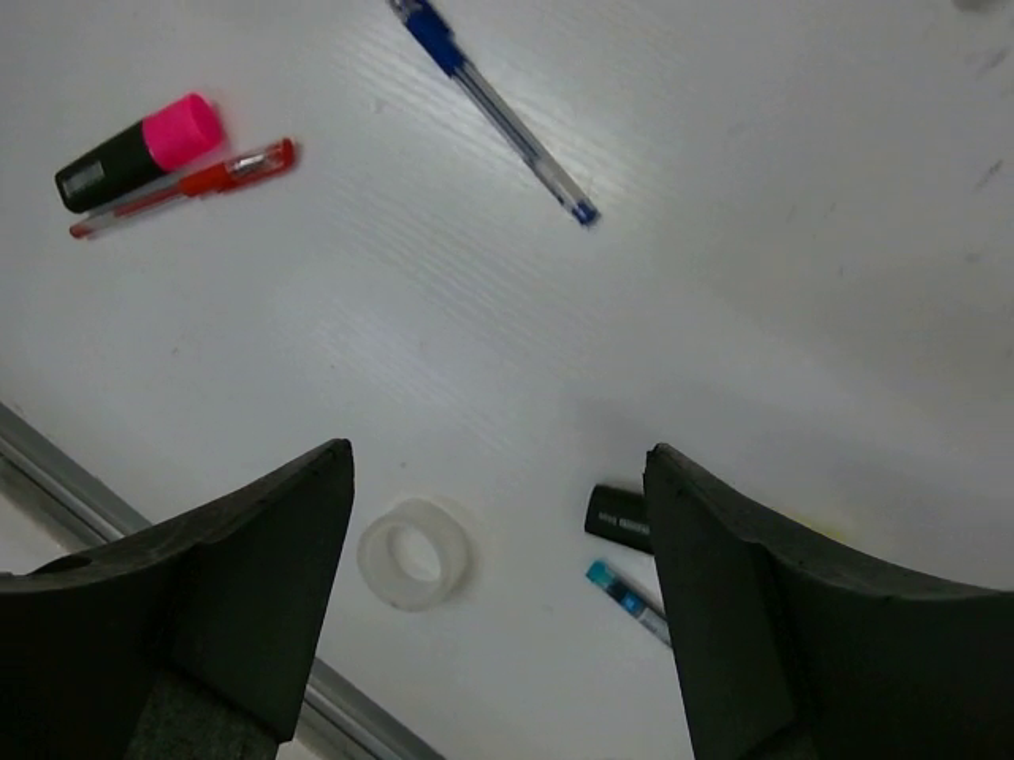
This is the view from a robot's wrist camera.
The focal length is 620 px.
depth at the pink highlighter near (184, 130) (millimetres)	290
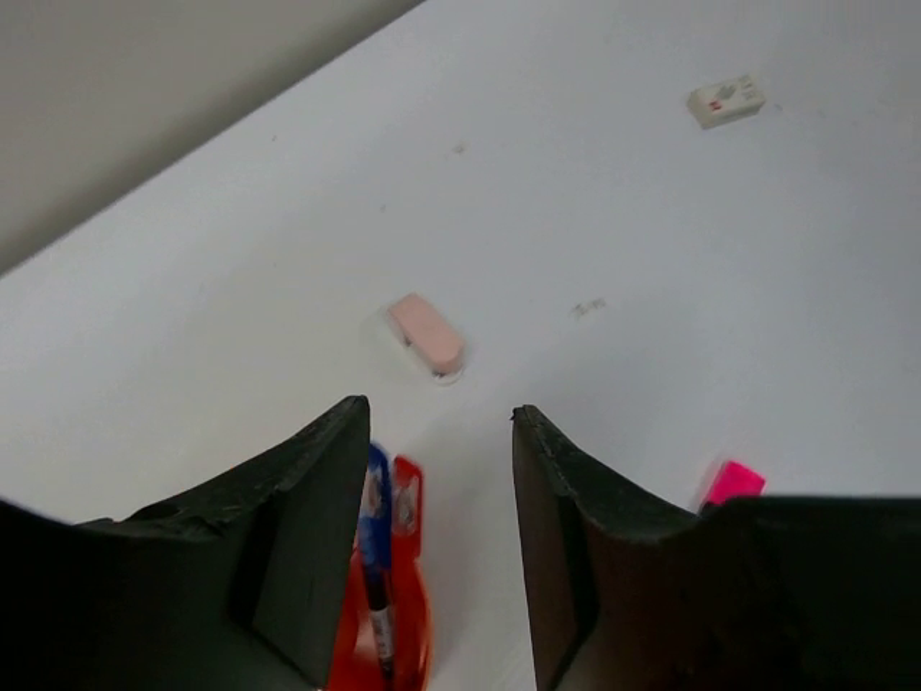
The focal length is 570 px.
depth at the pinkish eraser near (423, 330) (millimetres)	365
